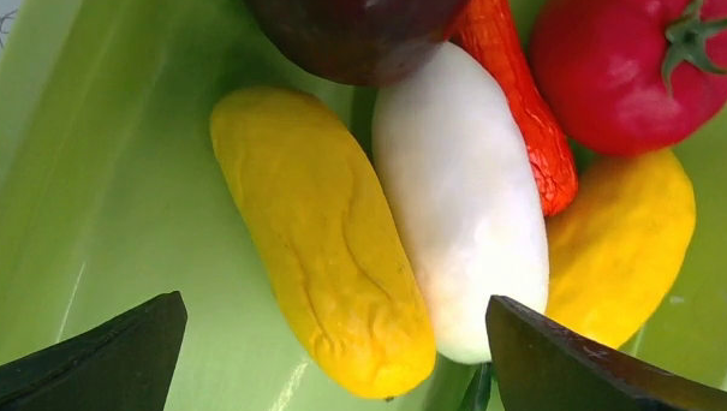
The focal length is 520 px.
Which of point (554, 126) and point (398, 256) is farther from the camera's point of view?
point (554, 126)

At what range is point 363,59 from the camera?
0.143 meters

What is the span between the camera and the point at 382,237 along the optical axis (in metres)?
0.169

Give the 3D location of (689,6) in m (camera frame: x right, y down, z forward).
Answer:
(0.113, -0.069, 0.189)

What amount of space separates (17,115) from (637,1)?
19.5 centimetres

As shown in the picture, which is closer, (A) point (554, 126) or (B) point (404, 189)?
(B) point (404, 189)

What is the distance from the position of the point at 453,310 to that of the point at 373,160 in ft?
0.218

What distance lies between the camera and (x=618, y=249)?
0.721ft

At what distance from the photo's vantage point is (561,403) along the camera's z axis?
0.098 metres

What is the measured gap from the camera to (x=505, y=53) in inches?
7.86

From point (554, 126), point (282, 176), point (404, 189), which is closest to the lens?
point (282, 176)

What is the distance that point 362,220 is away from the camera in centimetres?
16.5

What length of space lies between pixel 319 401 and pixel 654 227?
161mm

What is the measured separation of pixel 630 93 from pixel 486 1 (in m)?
0.063

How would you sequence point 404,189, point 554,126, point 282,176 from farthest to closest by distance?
point 554,126 → point 404,189 → point 282,176

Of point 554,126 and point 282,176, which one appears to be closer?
point 282,176

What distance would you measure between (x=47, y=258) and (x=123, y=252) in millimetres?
23

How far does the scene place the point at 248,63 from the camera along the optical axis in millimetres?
184

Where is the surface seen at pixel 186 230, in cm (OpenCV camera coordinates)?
(-6.3, 0.9, 18.2)

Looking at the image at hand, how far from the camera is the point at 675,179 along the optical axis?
0.752ft

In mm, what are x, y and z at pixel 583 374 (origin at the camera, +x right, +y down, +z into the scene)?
(38, 30, 90)

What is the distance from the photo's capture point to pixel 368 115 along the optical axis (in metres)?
0.209

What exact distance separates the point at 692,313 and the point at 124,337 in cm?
24.1
